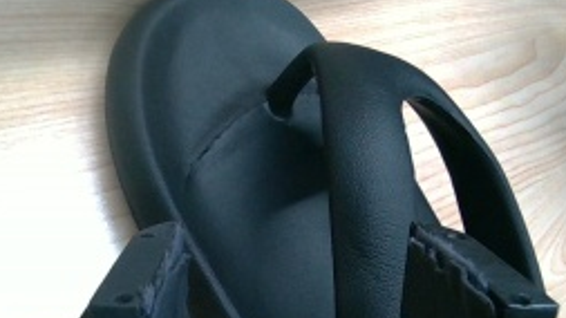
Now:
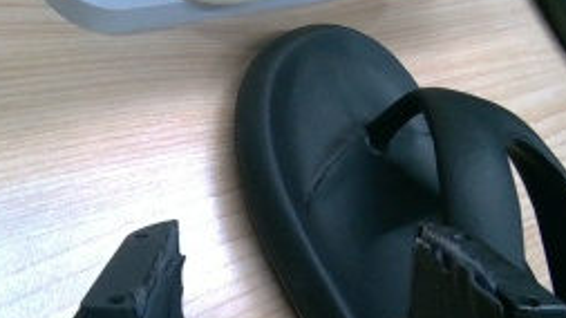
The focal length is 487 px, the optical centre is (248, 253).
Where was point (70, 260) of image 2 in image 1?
out of view
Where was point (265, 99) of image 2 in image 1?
[138, 60]
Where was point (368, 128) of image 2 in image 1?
[267, 91]
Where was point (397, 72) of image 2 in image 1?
[304, 29]
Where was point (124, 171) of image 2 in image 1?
out of view
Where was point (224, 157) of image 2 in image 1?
[100, 128]
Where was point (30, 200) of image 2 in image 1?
out of view
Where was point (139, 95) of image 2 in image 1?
out of view
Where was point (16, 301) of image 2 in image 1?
out of view
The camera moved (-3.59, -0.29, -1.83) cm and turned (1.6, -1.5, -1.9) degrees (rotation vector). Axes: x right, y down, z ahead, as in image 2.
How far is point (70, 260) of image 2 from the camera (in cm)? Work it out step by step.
Match in image 1: out of view, so can't triangulate
Estimated depth: about 15.1 cm
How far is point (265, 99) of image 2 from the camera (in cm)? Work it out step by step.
Match in image 1: (138, 60)
Lens distortion: small
Without the rotation = (138, 60) rotated by (-1.6, 1.5, 1.9) degrees = (159, 73)
Shift in x = 159 - 265 = -106 px
Pixels from centre = 159 - 248 = -89 px
Depth = (focal length * move right - pixels from centre * move ahead) / shift = (487 * (-3.59) - (-89) * (-1.83)) / (-106) = (-1748.33 - 162.87) / (-106) = -1911.2 / (-106) = 18.0 cm
